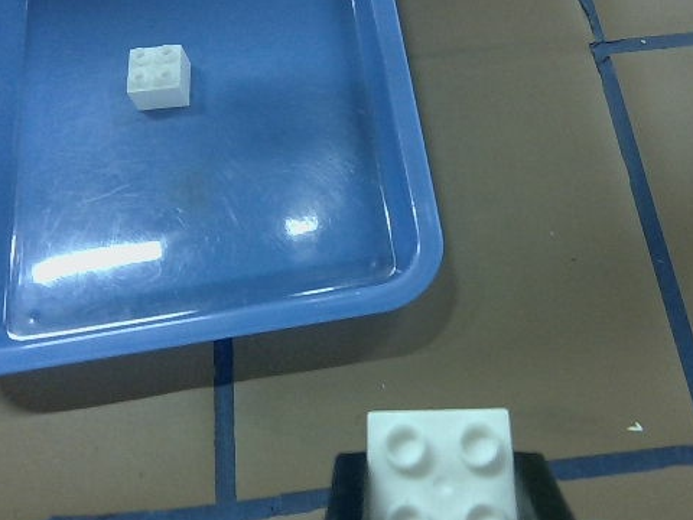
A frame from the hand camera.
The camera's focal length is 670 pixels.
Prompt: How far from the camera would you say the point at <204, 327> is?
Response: 332 mm.

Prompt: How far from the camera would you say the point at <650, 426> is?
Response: 315 mm.

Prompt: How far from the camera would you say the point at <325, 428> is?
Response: 336 mm.

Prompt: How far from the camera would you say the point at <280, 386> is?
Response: 346 mm.

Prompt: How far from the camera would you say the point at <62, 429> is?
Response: 352 mm.

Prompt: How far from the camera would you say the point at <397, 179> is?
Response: 360 mm.

